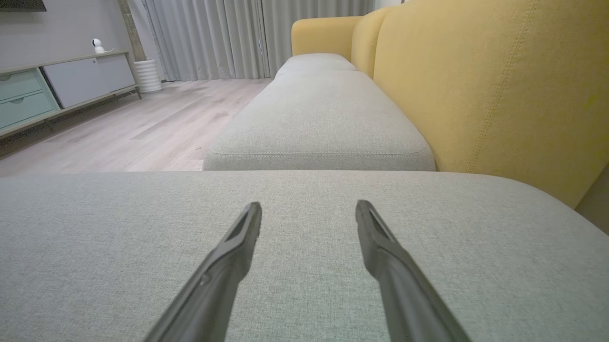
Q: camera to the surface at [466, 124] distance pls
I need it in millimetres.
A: 465
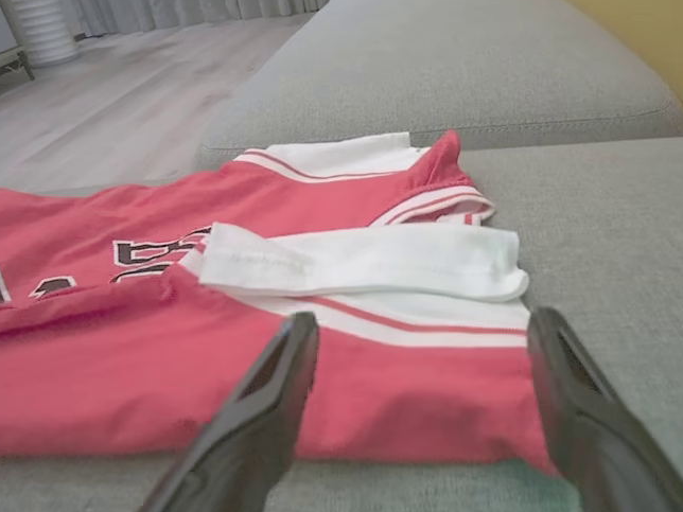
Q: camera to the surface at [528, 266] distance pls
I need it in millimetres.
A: 229
